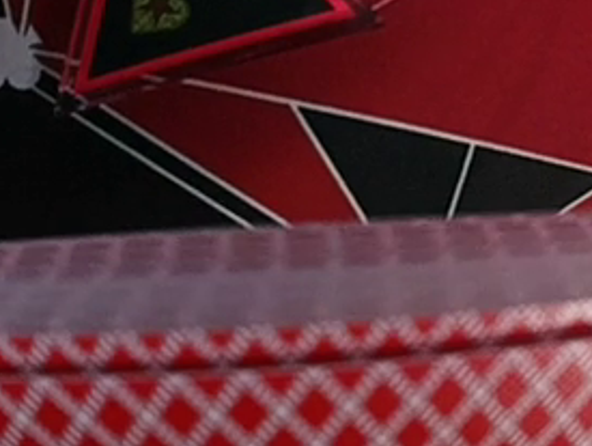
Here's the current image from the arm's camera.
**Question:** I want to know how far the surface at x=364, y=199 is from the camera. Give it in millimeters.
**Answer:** 165

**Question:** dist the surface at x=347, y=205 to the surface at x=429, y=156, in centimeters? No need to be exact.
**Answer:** 2

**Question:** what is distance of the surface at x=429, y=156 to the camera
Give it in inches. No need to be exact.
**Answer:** 6

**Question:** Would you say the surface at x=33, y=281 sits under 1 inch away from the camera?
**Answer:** No.

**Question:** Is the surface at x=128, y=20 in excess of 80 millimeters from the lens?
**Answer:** Yes.

